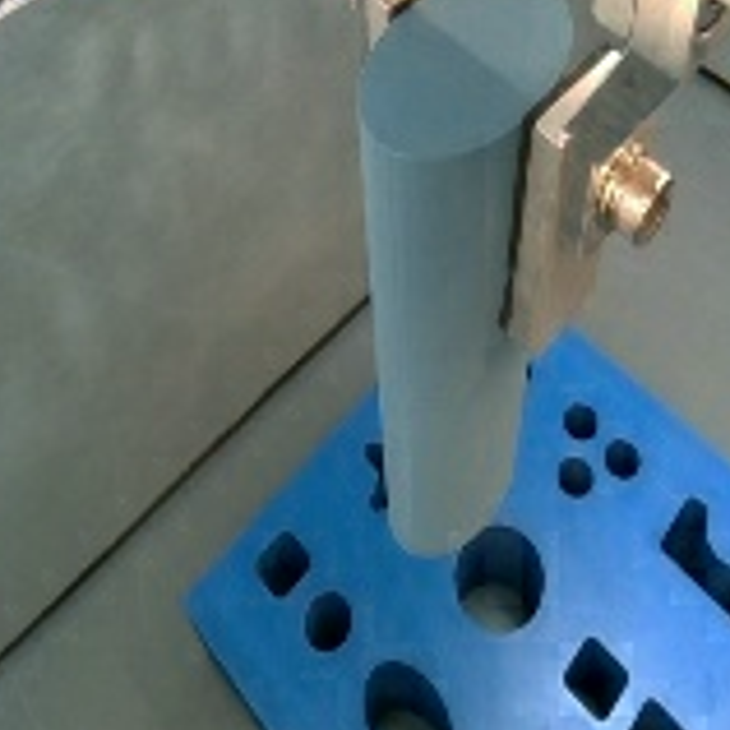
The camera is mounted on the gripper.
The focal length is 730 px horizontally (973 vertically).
Work out whether point x=279, y=76 or point x=478, y=699 is the more distant one. Answer in JSON.
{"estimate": "point x=279, y=76"}
In this image, which is closer: point x=445, y=621 or point x=2, y=524? Answer in JSON.
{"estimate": "point x=445, y=621"}
Point x=519, y=464 or point x=187, y=399, farther from camera? Answer in JSON.
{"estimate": "point x=187, y=399"}
distance camera point x=30, y=621
Report lengths in cm. Answer in JSON.
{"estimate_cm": 40.4}
